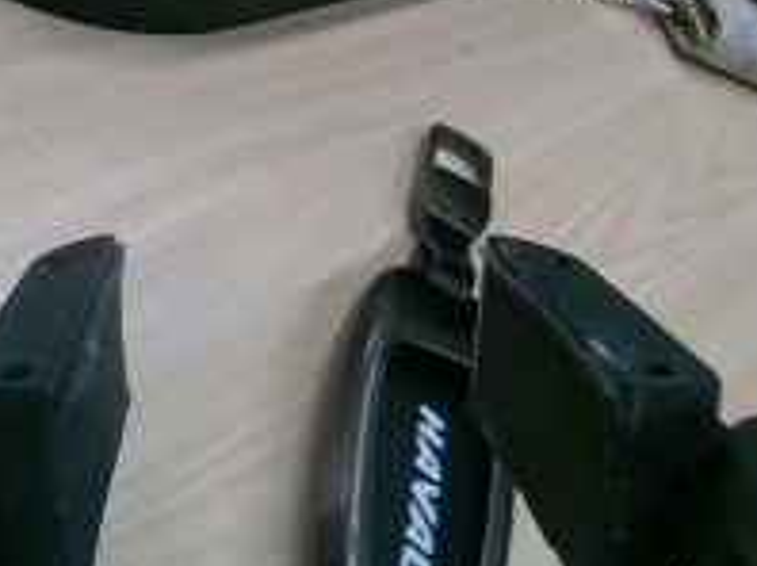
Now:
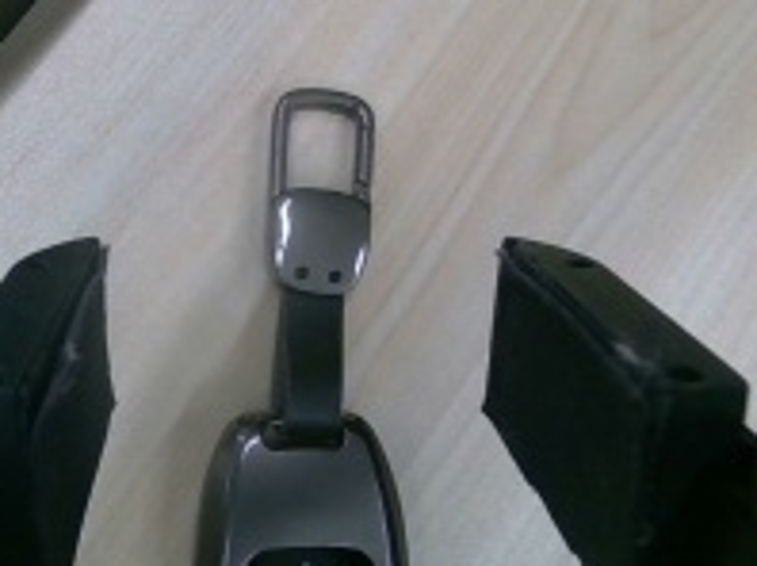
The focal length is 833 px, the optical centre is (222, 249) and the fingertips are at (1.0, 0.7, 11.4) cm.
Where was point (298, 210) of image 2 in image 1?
[444, 179]
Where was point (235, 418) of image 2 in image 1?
[386, 269]
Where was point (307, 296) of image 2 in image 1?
[445, 227]
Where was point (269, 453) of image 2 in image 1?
[416, 290]
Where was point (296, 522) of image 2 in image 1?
[433, 330]
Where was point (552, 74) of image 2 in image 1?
[602, 206]
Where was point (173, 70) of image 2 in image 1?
[362, 87]
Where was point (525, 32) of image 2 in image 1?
[585, 176]
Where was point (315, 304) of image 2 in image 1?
[449, 234]
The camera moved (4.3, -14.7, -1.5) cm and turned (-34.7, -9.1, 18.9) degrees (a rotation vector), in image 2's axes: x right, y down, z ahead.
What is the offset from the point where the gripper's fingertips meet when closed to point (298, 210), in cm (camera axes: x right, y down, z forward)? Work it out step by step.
In image 1: (444, 179)
Lens distortion: small
With the camera's turn undone = (444, 179) rotated by (34.7, 9.1, -18.9) degrees = (542, -598)
Disparity in y = -598 - 210 = -808 px
Pixels from centre = -598 - 249 = -847 px
Depth = (focal length * move down - pixels from centre * move ahead) / disparity = (833 * (-14.7) - (-847) * (-1.5)) / (-808) = (-12245.1 - 1270.5) / (-808) = -13515.6 / (-808) = 16.7 cm
Right of the camera = (x - centre x) * depth / focal length = (298 - 222) * 16.7 / 833 = 1.5 cm
Down from the camera = (y - centre y) * depth / focal length = (210 - 249) * 16.7 / 833 = -0.8 cm
From the fingertips = (right, down, depth) - fingertips = (1.5, -0.8, 16.7) - (1.0, 0.7, 11.4) = (0.5, -1.5, 5.3) cm
Would the fingertips close on that exact spot? no
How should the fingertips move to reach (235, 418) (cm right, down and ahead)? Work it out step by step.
In image 1: (386, 269)
Lens distortion: small
With the camera's turn undone = (386, 269) rotated by (34.7, 9.1, -18.9) degrees = (482, -409)
Disparity in y = -409 - 418 = -827 px
Pixels from centre = -409 - 249 = -658 px
Depth = (focal length * move down - pixels from centre * move ahead) / disparity = (833 * (-14.7) - (-658) * (-1.5)) / (-827) = (-12245.1 - 987) / (-827) = -13232.1 / (-827) = 16.0 cm
Right of the camera = (x - centre x) * depth / focal length = (235 - 222) * 16.0 / 833 = 0.2 cm
Down from the camera = (y - centre y) * depth / focal length = (418 - 249) * 16.0 / 833 = 3.2 cm
From the fingertips = (right, down, depth) - fingertips = (0.2, 3.2, 16.0) - (1.0, 0.7, 11.4) = (-0.8, 2.5, 4.6) cm
Would the fingertips close on that exact spot? no
